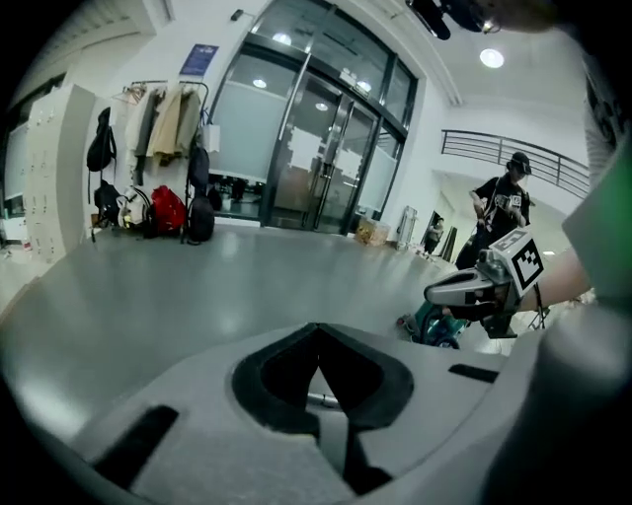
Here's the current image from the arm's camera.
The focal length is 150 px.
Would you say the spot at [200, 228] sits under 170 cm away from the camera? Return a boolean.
true

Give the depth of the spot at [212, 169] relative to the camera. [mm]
Depth: 1588 mm.

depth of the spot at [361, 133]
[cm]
It's 231.5 cm away.

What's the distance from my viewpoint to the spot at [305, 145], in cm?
Around 200.4 cm.

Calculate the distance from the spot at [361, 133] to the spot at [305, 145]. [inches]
About 47.9 in apart.

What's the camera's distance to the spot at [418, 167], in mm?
About 2999 mm.

